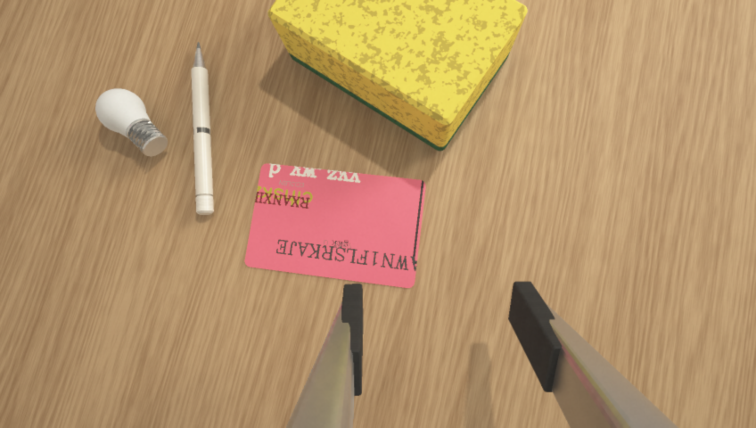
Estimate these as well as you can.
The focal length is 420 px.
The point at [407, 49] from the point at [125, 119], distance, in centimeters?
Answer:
14.4
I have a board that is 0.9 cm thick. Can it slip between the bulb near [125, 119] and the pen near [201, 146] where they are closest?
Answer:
yes
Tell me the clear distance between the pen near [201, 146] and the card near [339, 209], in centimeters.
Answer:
2.0
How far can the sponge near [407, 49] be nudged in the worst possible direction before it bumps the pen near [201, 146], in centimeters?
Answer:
4.6
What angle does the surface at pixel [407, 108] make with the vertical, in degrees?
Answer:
1
